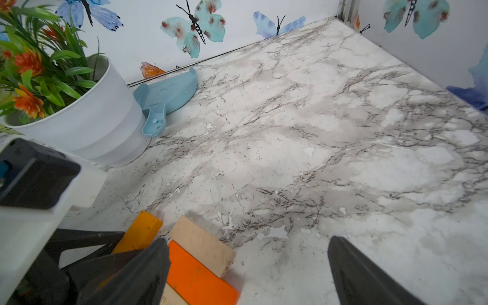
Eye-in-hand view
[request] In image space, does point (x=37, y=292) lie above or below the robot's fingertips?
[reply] below
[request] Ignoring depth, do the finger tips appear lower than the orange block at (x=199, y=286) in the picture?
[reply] no
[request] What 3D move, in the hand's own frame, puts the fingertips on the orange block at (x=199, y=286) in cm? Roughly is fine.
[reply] 5 left, 9 down, 3 forward
